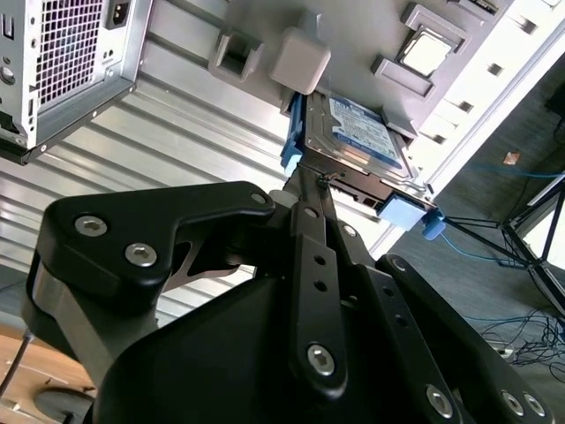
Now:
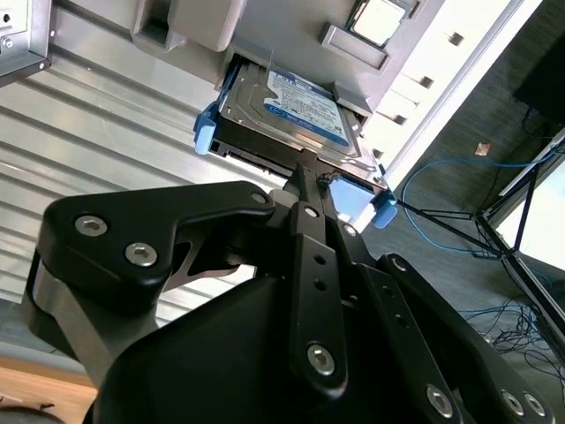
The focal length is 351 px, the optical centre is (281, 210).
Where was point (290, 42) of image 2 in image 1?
[345, 72]
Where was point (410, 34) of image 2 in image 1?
[454, 66]
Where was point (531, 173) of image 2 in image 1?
[562, 183]
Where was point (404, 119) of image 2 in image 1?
[444, 139]
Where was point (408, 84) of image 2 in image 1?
[449, 108]
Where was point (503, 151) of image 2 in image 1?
[533, 160]
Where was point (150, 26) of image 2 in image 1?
[226, 58]
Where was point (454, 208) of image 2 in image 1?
[480, 216]
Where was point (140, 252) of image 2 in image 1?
on the gripper
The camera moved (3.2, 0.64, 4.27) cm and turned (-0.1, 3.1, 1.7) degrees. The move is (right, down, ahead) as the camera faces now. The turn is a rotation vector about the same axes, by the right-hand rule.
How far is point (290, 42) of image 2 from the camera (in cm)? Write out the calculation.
In image 1: (345, 72)
Lens distortion: small
Corrected for the turn = (345, 72) rotated by (0.1, -3.1, -1.7) degrees = (322, 71)
Parallax in x = 322 - 290 = 32 px
Pixels from centre = 322 - 281 = 41 px
Depth = (focal length * move right - pixels from centre * move ahead) / parallax = (351 * 3.2 - 41 * 4.27) / 32 = (1123.2 - 175.07) / 32 = 948.13 / 32 = 29.6 cm
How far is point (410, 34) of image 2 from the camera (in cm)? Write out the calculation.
In image 1: (454, 66)
Lens distortion: small
Corrected for the turn = (454, 66) rotated by (0.1, -3.1, -1.7) degrees = (427, 64)
Parallax in y = 64 - 34 = 30 px
Pixels from centre = 64 - 210 = -146 px
Depth = (focal length * move down - pixels from centre * move ahead) / parallax = (351 * 0.64 - (-146) * 4.27) / 30 = (224.64 - (-623.42)) / 30 = 848.06 / 30 = 28.3 cm
